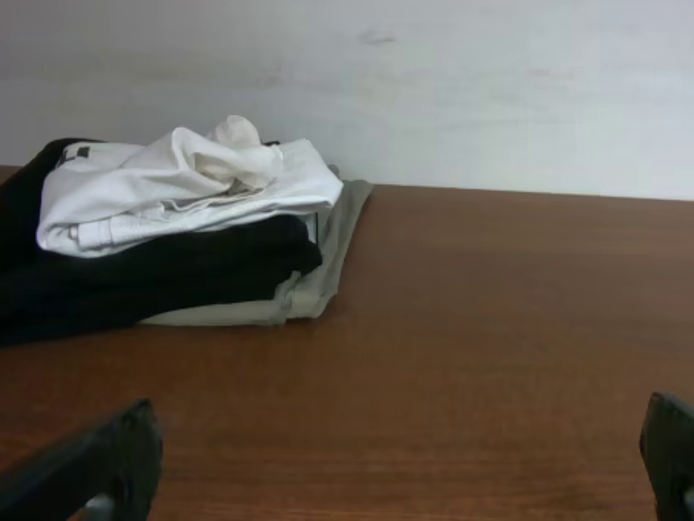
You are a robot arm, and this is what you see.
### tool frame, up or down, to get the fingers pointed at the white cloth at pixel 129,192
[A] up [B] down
B

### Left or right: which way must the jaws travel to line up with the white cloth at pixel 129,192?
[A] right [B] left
B

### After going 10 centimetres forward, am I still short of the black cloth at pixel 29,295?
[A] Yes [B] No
A

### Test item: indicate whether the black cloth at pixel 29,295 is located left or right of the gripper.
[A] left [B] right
A

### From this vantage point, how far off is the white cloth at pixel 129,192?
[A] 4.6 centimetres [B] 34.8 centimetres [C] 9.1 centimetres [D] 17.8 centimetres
B

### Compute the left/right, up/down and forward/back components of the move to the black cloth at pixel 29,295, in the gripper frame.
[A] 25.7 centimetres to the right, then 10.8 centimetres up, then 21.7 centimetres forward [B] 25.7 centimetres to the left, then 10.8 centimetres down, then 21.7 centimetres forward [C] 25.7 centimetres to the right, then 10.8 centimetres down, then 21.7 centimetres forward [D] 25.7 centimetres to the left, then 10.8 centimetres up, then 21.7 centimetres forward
B

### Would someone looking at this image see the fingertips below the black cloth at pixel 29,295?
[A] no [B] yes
B

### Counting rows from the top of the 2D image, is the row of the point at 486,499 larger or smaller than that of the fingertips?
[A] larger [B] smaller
A

